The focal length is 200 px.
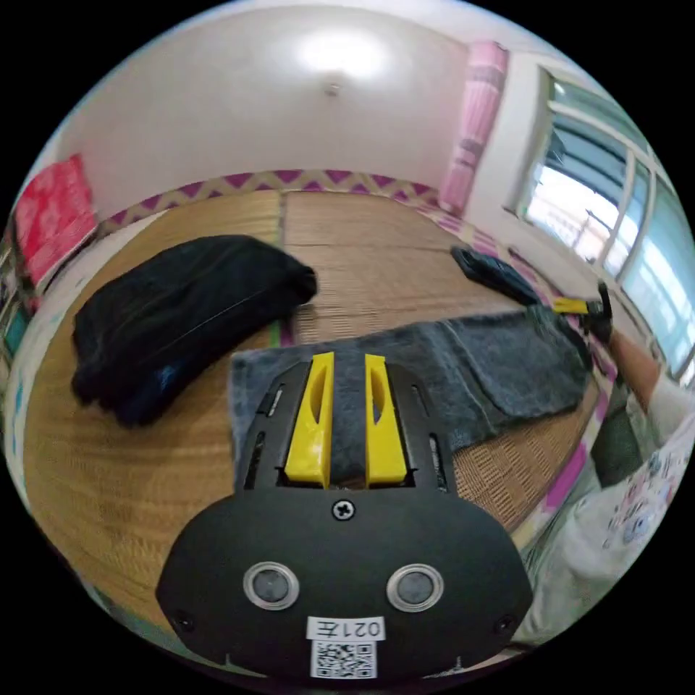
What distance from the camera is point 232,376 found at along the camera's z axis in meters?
0.21

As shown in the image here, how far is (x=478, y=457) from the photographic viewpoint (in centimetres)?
22.4

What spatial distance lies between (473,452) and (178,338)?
1.291 feet

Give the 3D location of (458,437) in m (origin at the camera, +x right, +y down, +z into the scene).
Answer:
(0.140, 0.110, 0.234)

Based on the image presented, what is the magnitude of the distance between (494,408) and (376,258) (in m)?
0.46

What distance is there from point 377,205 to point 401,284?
923 millimetres

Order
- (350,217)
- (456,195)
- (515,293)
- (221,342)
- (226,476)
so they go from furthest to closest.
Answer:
(456,195) → (350,217) → (515,293) → (221,342) → (226,476)

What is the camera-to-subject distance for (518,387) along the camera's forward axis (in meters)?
0.29

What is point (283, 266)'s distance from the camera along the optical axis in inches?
11.37

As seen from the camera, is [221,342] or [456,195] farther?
[456,195]

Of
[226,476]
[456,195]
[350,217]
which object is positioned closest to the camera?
[226,476]

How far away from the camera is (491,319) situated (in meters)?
0.40

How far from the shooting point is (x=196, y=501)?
0.14 m

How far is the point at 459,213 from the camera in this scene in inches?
53.80

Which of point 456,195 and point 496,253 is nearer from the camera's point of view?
point 496,253

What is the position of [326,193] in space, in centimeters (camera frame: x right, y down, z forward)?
(-18.0, -109.8, 114.1)

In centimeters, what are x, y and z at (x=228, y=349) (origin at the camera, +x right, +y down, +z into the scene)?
(-17.3, -0.6, 25.4)

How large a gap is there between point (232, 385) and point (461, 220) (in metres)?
1.88

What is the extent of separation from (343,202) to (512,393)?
121.5 centimetres

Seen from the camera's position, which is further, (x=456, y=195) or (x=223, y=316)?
(x=456, y=195)

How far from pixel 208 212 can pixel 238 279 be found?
39.62 inches

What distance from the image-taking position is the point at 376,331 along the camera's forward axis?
335 mm

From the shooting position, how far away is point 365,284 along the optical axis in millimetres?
426
